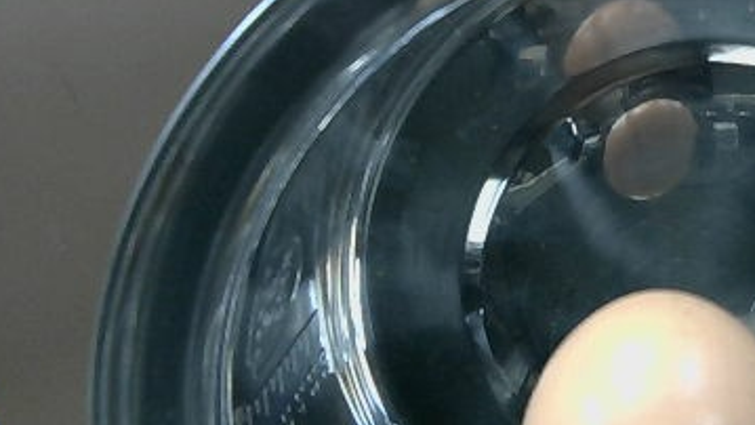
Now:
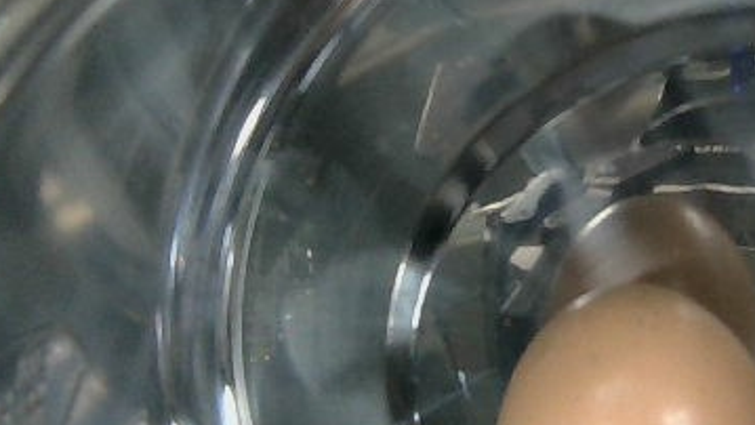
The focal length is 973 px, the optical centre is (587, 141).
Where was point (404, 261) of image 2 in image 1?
[471, 210]
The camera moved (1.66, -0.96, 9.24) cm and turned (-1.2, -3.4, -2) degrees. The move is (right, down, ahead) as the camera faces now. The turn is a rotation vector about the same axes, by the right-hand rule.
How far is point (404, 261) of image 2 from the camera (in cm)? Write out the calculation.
Same point in image 1: (471, 210)
Lens distortion: small
With the camera's turn undone = (471, 210) rotated by (1.2, 3.4, 2) degrees = (527, 186)
Shift in x = 527 - 404 = 123 px
Pixels from centre = 527 - 587 = -60 px
Depth = (focal length · move right - pixels from centre · move ahead) / shift = (973 · 1.66 - (-60) · 9.24) / 123 = (1615.18 - (-554.4)) / 123 = 2169.58 / 123 = 17.6 cm
